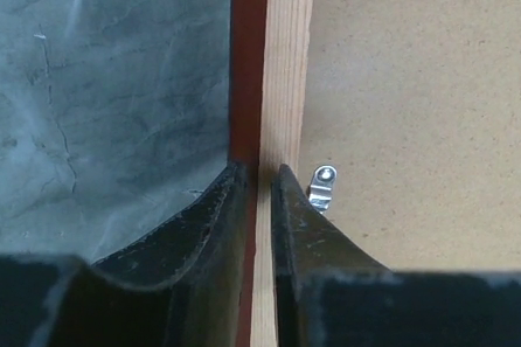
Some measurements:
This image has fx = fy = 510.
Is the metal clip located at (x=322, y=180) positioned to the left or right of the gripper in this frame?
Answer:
right
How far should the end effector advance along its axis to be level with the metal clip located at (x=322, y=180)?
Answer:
2.0 centimetres
